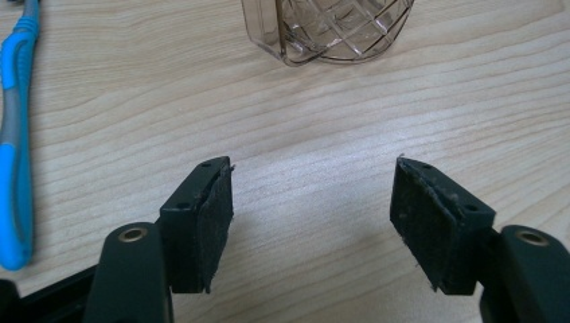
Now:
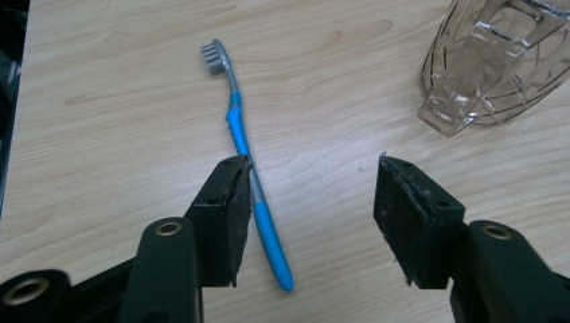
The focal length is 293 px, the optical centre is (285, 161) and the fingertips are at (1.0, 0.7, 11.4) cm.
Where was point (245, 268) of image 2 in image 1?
out of view
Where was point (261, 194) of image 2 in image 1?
[19, 137]
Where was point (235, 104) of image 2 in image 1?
[21, 30]
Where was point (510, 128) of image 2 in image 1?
[375, 66]
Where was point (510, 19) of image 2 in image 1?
out of view
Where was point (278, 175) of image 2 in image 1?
[66, 118]
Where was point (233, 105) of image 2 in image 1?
[17, 30]
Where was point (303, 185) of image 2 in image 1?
[96, 130]
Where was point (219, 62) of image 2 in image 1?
out of view
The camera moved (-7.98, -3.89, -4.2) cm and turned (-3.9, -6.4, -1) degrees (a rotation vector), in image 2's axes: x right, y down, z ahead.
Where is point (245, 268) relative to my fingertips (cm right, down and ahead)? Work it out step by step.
Same point in image 1: out of view, so can't triangulate
Depth by eye ~ 16.0 cm
Right of the camera = (x - centre x) * depth / focal length = (245 - 285) * 16.0 / 293 = -2.2 cm
Down from the camera = (y - centre y) * depth / focal length = (268 - 161) * 16.0 / 293 = 5.8 cm
From the fingertips = (right, down, depth) - fingertips = (-2.2, 5.8, 16.0) - (1.0, 0.7, 11.4) = (-3.2, 5.1, 4.6) cm
If I closed now, would that point be between the fingertips? no
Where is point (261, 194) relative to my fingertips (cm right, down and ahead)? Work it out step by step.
Same point in image 1: (19, 137)
Lens distortion: small
Without the rotation = (19, 137) rotated by (3.9, 6.4, 1) degrees = (72, 116)
Parallax in x = 72 - 261 = -189 px
Pixels from centre = 72 - 285 = -213 px
Depth = (focal length * move right - pixels from centre * move ahead) / parallax = (293 * (-7.98) - (-213) * (-4.2)) / (-189) = (-2338.14 - 894.6) / (-189) = -3232.74 / (-189) = 17.1 cm
Right of the camera = (x - centre x) * depth / focal length = (261 - 285) * 17.1 / 293 = -1.4 cm
Down from the camera = (y - centre y) * depth / focal length = (194 - 161) * 17.1 / 293 = 1.9 cm
From the fingertips = (right, down, depth) - fingertips = (-1.4, 1.9, 17.1) - (1.0, 0.7, 11.4) = (-2.4, 1.2, 5.7) cm
If I closed now, would that point be between the fingertips? no
